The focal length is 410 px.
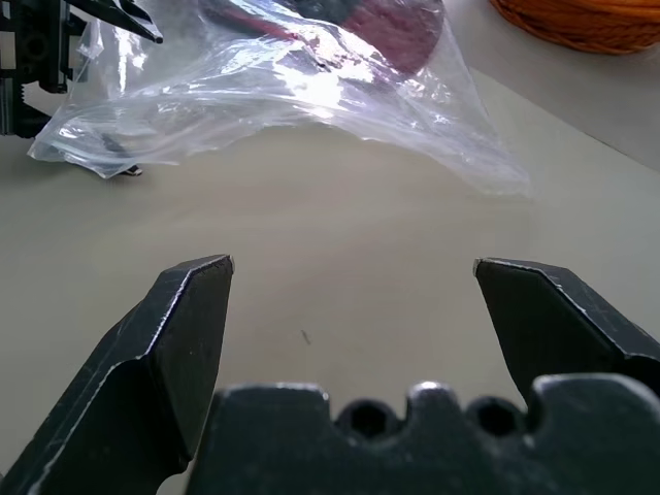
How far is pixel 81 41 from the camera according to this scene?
21.2cm

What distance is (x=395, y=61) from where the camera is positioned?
0.920 ft

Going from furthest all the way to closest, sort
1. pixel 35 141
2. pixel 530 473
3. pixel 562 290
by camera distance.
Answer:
pixel 35 141, pixel 562 290, pixel 530 473

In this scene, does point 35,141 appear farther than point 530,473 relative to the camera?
Yes

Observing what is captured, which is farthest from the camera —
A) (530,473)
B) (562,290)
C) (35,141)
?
(35,141)

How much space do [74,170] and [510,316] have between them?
0.724 ft

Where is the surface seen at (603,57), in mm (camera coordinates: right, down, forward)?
(241, -165, 348)

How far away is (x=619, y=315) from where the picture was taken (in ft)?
0.214

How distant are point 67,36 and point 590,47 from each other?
0.379 metres

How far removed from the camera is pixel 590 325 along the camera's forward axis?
64 millimetres

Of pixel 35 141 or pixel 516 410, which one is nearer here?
pixel 516 410

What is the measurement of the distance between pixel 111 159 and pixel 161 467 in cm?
18.8

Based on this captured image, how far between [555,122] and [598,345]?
27.7 centimetres

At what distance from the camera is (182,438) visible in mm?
65

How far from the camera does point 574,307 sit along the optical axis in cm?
6.7

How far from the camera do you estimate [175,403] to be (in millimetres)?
63

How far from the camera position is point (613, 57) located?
13.77 inches

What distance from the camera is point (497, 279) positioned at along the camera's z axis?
0.093 m

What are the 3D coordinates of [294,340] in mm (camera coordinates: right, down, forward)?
(-12, 35, 152)

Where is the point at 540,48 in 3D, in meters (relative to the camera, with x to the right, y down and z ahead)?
(0.185, -0.171, 0.346)

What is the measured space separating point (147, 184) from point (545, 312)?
19.5cm

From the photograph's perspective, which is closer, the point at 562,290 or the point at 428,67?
the point at 562,290

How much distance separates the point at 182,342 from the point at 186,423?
0.013 meters
